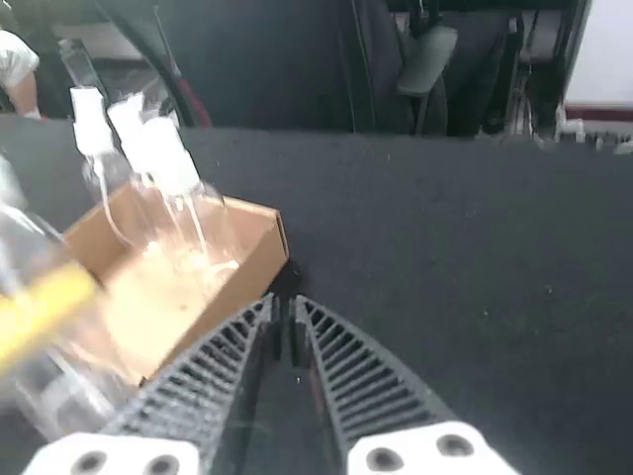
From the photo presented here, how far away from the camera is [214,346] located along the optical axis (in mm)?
106

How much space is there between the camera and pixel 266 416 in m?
0.264

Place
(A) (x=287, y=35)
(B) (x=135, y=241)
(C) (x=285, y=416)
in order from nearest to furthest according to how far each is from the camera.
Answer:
(C) (x=285, y=416)
(B) (x=135, y=241)
(A) (x=287, y=35)

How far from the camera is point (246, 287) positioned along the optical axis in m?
0.299

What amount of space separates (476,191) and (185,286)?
240 millimetres

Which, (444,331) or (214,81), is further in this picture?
(214,81)

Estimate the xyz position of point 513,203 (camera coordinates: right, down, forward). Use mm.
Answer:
(157, -24, 344)

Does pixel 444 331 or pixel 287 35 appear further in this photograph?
pixel 287 35

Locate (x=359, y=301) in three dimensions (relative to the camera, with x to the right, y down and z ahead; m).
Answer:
(0.035, 0.046, 0.307)

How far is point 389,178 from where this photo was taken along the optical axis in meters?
0.384

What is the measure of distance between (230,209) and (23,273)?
0.187 metres

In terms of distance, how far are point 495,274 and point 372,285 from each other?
0.083 meters

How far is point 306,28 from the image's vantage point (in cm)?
57.2

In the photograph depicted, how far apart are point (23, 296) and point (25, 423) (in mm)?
204

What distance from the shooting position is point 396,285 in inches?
12.25

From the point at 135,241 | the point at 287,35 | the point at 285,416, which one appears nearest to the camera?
the point at 285,416

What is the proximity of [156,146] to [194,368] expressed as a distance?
0.623 feet

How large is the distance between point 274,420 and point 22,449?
0.526ft

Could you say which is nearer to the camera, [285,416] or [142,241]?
[285,416]

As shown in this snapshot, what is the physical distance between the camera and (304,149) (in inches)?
16.99

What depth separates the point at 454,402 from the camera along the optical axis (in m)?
0.253

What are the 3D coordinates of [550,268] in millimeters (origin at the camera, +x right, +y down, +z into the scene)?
(162, 23, 300)

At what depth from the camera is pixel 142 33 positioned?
67.1cm
